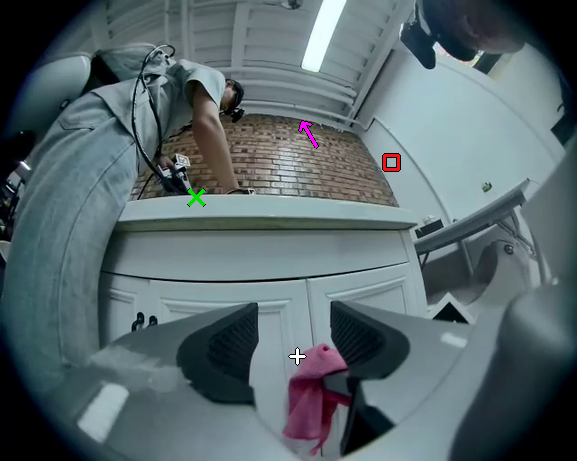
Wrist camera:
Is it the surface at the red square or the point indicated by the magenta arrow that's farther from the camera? point indicated by the magenta arrow
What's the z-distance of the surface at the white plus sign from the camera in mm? 179
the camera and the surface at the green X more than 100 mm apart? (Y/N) Y
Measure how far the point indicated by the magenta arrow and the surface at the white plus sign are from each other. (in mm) 1944
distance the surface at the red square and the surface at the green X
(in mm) 1746
